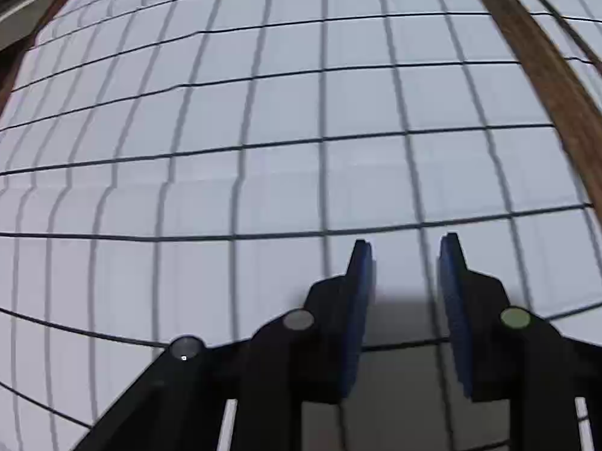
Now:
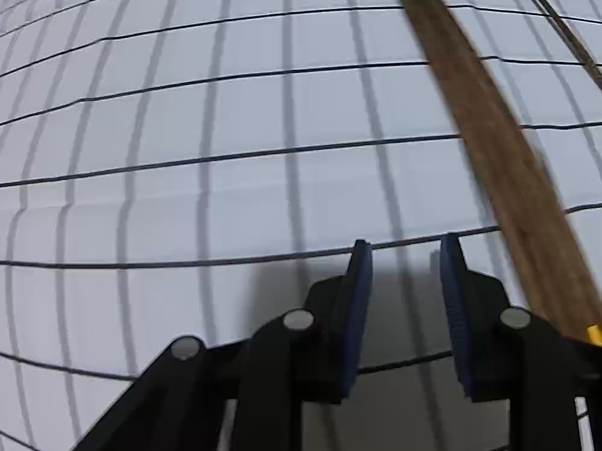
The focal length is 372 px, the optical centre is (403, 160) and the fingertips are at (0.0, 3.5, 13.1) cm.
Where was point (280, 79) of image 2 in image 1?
[382, 72]
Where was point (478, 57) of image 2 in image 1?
[562, 58]
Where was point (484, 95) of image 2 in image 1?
[571, 90]
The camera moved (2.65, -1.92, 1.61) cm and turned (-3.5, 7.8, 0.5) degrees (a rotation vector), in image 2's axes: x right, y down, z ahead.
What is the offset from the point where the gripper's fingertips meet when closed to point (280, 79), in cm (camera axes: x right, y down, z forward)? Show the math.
In image 1: (382, 72)
Lens distortion: too large to triangulate
Depth by eye: about 17.6 cm
Right of the camera: about -6.2 cm
Down from the camera: about -4.1 cm
Offset = (right, down, depth) - fingertips = (-6.2, -4.1, 17.6) - (0.0, 3.5, 13.1) = (-6.2, -7.6, 4.5) cm
Would closing now pinch that exact spot? no
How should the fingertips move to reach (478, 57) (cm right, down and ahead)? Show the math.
In image 1: (562, 58)
Lens distortion: too large to triangulate
Depth by eye: about 20.1 cm
Right of the camera: about 4.2 cm
Down from the camera: about -5.8 cm
Offset = (right, down, depth) - fingertips = (4.2, -5.8, 20.1) - (0.0, 3.5, 13.1) = (4.2, -9.3, 7.0) cm
Would closing now pinch that exact spot? no
